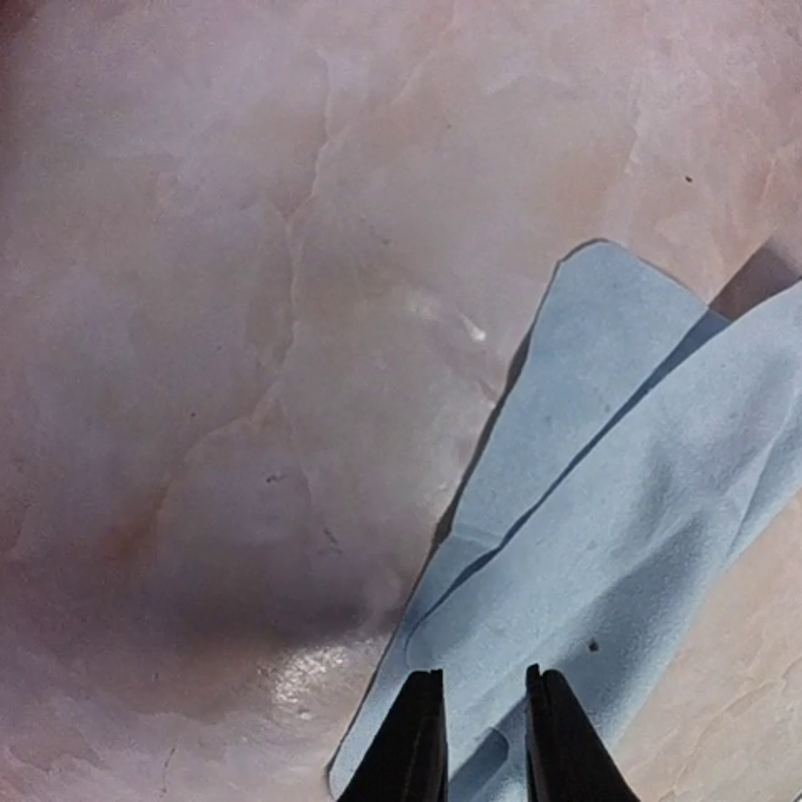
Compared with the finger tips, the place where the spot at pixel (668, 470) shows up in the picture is higher.
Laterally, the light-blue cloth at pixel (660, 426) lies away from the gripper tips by 0.037 meters to the right.
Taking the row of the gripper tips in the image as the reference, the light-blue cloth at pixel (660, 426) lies above it.
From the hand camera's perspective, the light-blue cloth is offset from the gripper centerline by 0.031 meters up.
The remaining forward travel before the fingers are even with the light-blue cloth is 0.041 meters.
